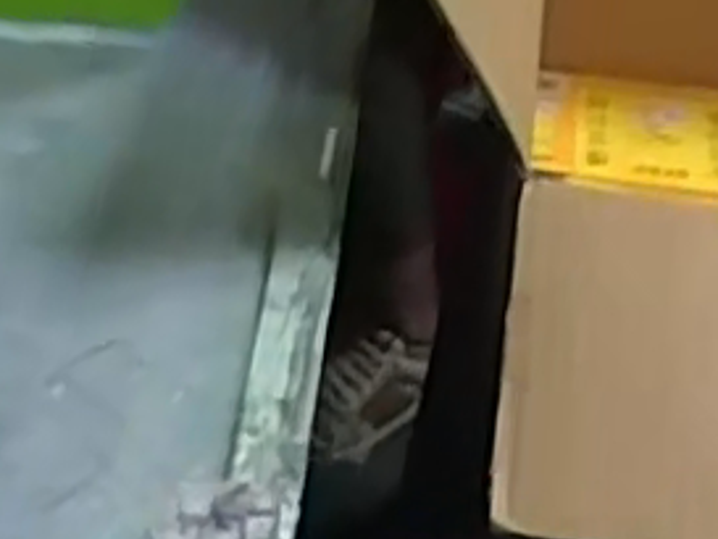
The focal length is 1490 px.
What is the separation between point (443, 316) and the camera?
1338mm

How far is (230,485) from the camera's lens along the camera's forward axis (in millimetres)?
499

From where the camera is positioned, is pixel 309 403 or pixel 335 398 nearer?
pixel 309 403

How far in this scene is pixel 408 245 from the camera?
1.247 meters

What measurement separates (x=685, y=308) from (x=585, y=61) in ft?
1.244

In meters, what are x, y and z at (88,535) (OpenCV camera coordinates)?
(-0.089, 0.088, 0.485)

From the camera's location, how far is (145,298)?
22.63 inches

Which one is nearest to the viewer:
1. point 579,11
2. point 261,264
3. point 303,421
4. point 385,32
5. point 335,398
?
point 303,421

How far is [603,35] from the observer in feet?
2.957

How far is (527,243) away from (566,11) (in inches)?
14.27

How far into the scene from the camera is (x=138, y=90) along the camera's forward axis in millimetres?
671

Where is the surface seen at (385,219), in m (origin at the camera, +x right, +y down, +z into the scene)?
(0.021, -0.040, 1.205)

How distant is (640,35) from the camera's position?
2.944ft

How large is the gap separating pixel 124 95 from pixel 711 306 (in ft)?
0.888

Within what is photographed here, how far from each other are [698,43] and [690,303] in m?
0.364

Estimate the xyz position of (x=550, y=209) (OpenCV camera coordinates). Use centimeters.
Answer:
(7.3, -2.3, 57.6)

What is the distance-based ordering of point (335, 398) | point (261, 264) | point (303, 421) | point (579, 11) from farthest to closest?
1. point (335, 398)
2. point (579, 11)
3. point (261, 264)
4. point (303, 421)

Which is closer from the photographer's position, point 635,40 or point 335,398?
point 635,40

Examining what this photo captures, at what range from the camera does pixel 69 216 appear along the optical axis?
1.991ft

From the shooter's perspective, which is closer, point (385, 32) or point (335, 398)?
point (385, 32)

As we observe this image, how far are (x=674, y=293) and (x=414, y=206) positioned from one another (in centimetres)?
65.0

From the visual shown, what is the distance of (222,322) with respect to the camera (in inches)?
22.10

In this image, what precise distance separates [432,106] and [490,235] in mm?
204
